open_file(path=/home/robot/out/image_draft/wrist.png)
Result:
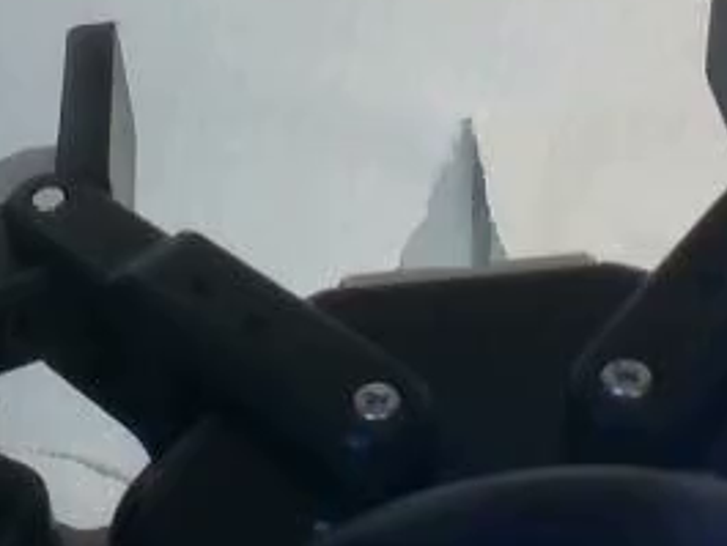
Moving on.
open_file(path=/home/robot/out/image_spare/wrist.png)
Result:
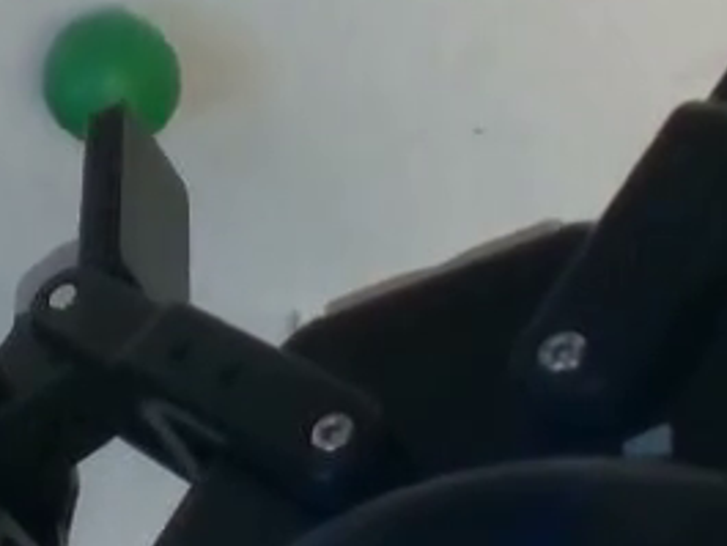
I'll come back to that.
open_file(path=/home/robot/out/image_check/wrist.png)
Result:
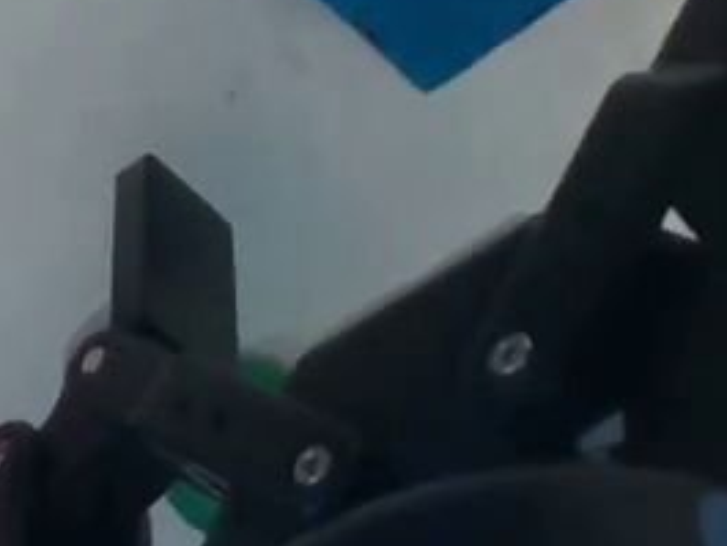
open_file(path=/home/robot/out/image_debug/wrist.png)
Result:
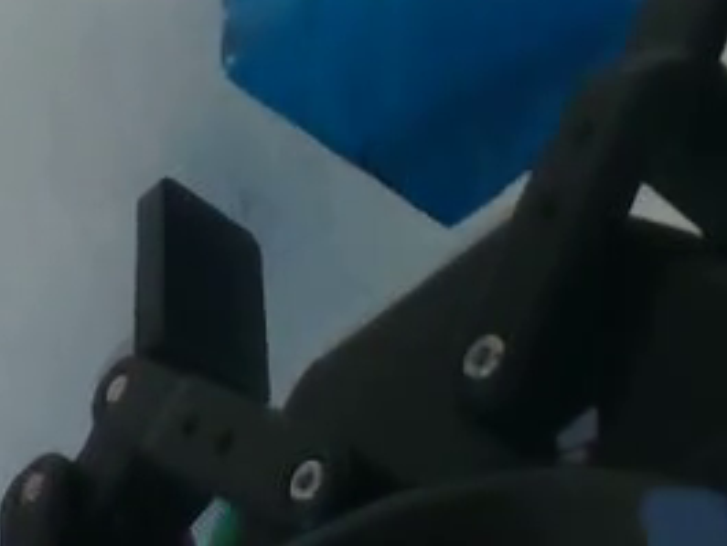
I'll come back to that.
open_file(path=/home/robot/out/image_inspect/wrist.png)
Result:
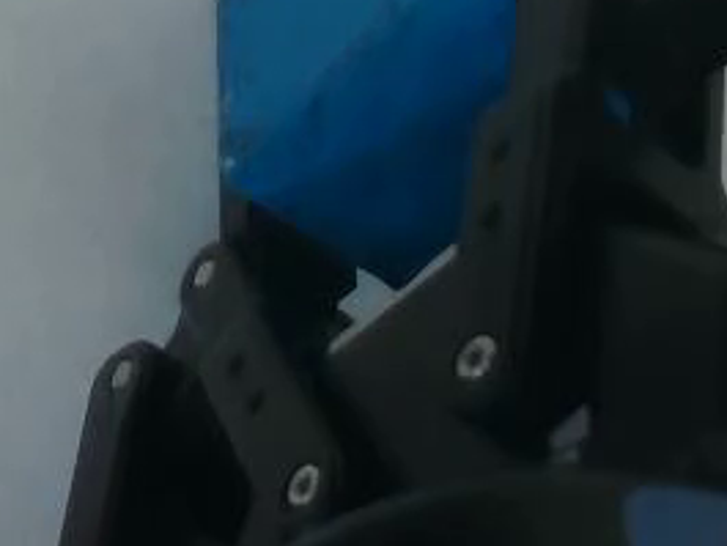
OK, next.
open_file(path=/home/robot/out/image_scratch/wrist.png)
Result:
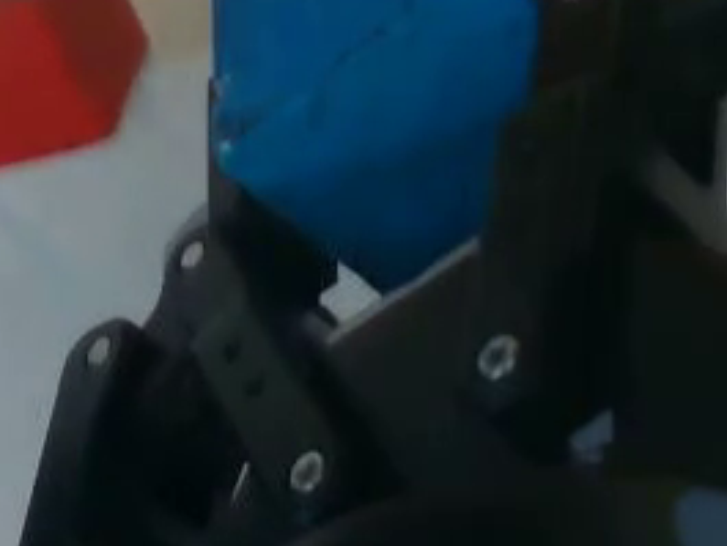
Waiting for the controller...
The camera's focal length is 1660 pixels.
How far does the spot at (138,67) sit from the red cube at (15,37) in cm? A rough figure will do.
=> Around 5 cm
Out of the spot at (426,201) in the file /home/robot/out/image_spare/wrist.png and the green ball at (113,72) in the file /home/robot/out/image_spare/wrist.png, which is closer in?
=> The green ball at (113,72) in the file /home/robot/out/image_spare/wrist.png
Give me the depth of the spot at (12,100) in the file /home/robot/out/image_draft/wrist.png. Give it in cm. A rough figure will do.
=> Around 69 cm
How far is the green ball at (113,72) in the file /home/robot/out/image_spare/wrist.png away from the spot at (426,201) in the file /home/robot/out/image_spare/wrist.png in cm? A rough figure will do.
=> Around 13 cm
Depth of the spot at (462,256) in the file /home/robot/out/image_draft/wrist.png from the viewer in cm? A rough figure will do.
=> Around 76 cm
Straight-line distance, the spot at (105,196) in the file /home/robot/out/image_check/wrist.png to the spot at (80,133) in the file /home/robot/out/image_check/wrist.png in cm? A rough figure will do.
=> Around 2 cm
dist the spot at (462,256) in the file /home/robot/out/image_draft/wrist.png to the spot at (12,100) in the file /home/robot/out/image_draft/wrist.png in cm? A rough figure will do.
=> Around 22 cm
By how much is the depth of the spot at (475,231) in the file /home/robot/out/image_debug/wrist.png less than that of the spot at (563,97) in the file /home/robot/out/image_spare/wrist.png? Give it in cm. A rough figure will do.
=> 23 cm
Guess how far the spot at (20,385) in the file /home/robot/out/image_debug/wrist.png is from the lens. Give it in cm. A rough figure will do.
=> Around 36 cm
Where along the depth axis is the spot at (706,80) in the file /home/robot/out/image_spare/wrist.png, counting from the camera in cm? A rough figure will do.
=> Around 57 cm
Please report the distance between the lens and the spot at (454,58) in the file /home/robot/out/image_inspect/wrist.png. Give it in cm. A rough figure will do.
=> Around 23 cm
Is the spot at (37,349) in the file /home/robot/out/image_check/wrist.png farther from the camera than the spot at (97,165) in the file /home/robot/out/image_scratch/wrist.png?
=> No
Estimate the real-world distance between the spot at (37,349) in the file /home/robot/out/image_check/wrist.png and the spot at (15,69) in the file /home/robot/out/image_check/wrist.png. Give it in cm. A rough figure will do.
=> Around 9 cm
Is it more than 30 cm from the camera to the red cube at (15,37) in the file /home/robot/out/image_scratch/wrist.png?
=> Yes
